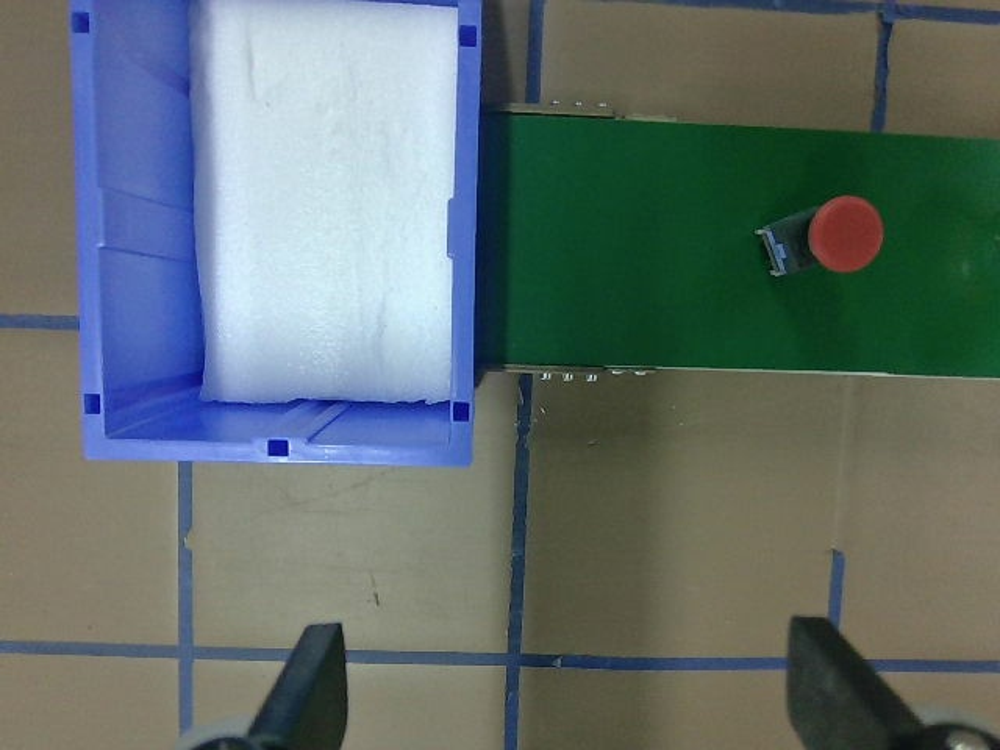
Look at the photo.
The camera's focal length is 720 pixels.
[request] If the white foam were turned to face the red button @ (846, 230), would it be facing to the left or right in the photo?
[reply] Right
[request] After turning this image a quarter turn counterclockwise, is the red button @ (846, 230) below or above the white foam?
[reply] Above
